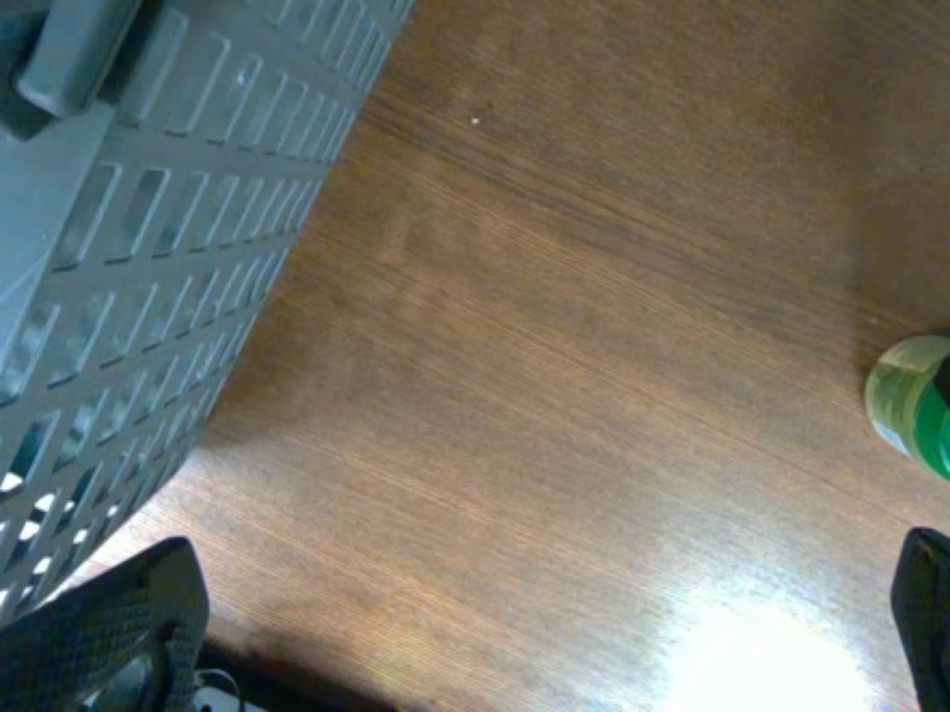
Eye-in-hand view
Q1. how far forward along the gripper's pointing direction is the green-lidded jar relative to the finger tips
(in centimetres) Just the number.
A1. 21.5

Q2. Say the move that gets the fingers lined up with the grey slatted basket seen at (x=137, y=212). (in centimetres) Just the number. Count right and up as positive.
A2. -10.9, 1.9

Q3. Would the grey slatted basket remain out ahead of the end effector after it moves 7 centimeters forward? Write 1 for yes and 0 for no.
A3. 1

Q4. Before grasping the green-lidded jar, should you move the gripper right? Write 1 for yes and 0 for no.
A4. 1

